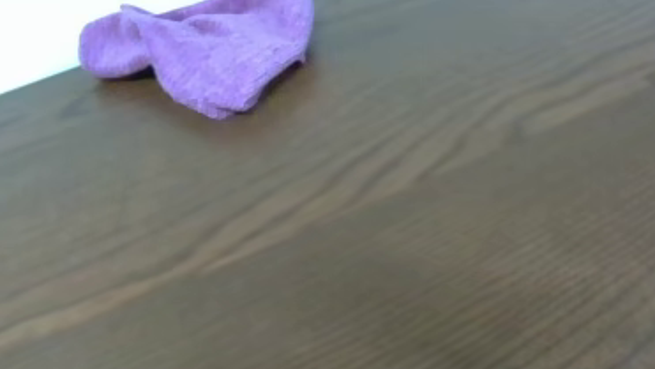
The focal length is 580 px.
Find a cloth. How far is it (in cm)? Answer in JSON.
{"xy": [218, 46], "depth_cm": 44.8}
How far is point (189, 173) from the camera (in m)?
0.398
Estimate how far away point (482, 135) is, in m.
0.367
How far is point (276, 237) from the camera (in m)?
0.336
